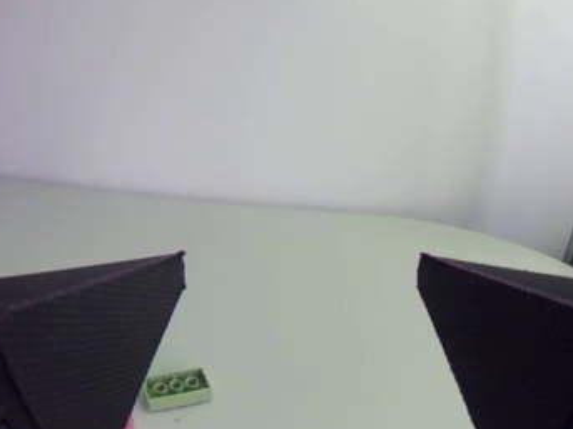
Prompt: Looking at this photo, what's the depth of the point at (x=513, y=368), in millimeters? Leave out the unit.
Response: 64

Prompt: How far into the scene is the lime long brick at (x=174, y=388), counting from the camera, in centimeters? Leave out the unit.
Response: 33.5

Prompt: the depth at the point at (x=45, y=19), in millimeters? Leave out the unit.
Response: 673

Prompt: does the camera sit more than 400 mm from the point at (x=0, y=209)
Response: Yes

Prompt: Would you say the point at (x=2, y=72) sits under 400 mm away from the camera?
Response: No

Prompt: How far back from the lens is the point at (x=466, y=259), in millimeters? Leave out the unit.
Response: 616

